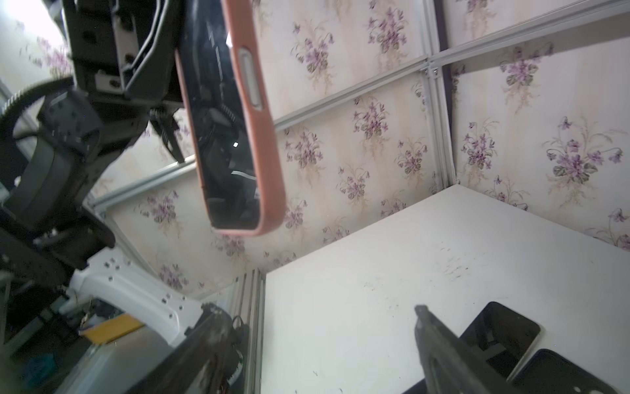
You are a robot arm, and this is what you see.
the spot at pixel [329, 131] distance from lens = 68.8 cm
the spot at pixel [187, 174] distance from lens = 63.8 cm
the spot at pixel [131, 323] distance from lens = 69.3 cm
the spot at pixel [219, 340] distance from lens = 8.8 cm
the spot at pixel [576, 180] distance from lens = 45.9 cm
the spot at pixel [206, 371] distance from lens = 8.2 cm
